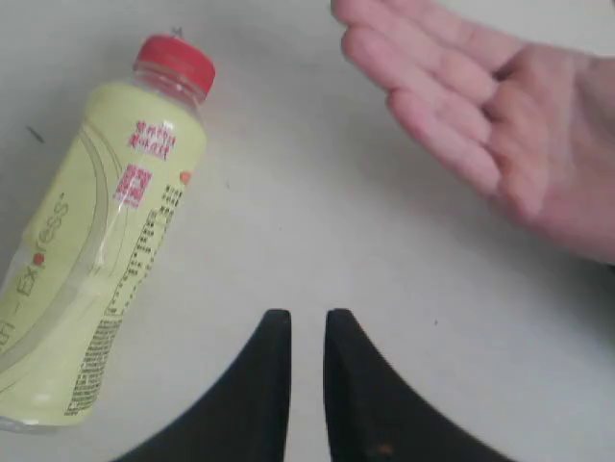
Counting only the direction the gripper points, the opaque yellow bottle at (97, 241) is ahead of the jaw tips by 10 cm.
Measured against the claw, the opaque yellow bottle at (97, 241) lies left.
